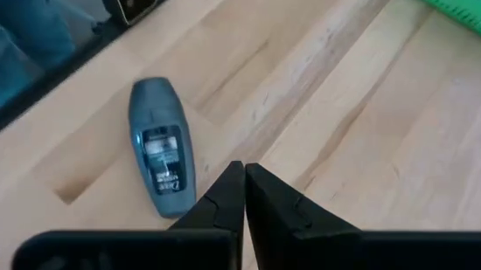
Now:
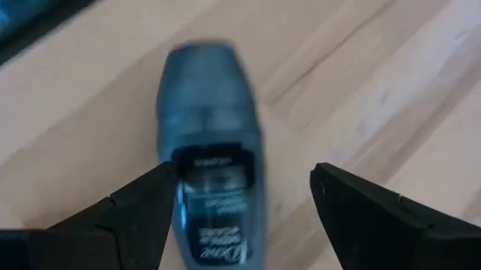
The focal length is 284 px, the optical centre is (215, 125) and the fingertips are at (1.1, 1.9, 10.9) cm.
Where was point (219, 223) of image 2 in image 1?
[166, 169]
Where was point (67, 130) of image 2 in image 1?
[77, 136]
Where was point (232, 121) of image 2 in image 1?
[167, 114]
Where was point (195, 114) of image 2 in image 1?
[147, 113]
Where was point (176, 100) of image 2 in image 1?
[137, 108]
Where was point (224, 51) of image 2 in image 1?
[162, 81]
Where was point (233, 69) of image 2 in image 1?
[168, 90]
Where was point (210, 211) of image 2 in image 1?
[160, 163]
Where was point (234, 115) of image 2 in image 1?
[169, 112]
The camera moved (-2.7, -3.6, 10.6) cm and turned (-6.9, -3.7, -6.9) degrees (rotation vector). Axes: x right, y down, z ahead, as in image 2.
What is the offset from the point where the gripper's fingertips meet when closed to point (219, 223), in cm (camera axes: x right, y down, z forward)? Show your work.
Same point in image 1: (166, 169)
Lens distortion: small
Without the rotation = (166, 169) rotated by (6.9, 3.7, 6.9) degrees = (182, 129)
Parallax in y = 129 - 223 = -94 px
Pixels from centre = 129 - 125 = 4 px
Depth = (focal length * move down - pixels from centre * move ahead) / parallax = (284 * (-3.6) - 4 * 10.6) / (-94) = (-1022.4 - 42.4) / (-94) = -1064.8 / (-94) = 11.3 cm
Right of the camera = (x - centre x) * depth / focal length = (219 - 215) * 11.3 / 284 = 0.2 cm
Down from the camera = (y - centre y) * depth / focal length = (223 - 125) * 11.3 / 284 = 3.9 cm
From the fingertips = (right, down, depth) - fingertips = (0.2, 3.9, 11.3) - (1.1, 1.9, 10.9) = (-0.9, 2.0, 0.4) cm
Between the fingers? no
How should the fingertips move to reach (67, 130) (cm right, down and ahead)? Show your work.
Same point in image 1: (77, 136)
Lens distortion: small
Without the rotation = (77, 136) rotated by (6.9, 3.7, 6.9) degrees = (100, 87)
Parallax in y = 87 - 130 = -43 px
Pixels from centre = 87 - 125 = -38 px
Depth = (focal length * move down - pixels from centre * move ahead) / parallax = (284 * (-3.6) - (-38) * 10.6) / (-43) = (-1022.4 - (-402.8)) / (-43) = -619.6 / (-43) = 14.4 cm
Right of the camera = (x - centre x) * depth / focal length = (67 - 215) * 14.4 / 284 = -7.5 cm
Down from the camera = (y - centre y) * depth / focal length = (130 - 125) * 14.4 / 284 = 0.3 cm
From the fingertips = (right, down, depth) - fingertips = (-7.5, 0.3, 14.4) - (1.1, 1.9, 10.9) = (-8.6, -1.6, 3.5) cm
Between the fingers? no
